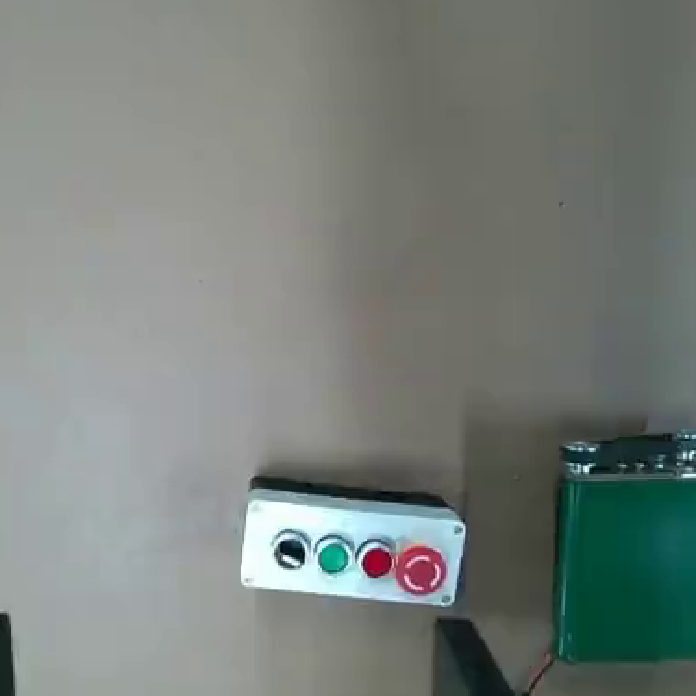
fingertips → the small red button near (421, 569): 41 centimeters
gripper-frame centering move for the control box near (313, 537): 4 centimeters right, 11 centimeters down
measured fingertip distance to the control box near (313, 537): 41 centimeters
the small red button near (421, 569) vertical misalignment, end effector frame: 13 centimeters down
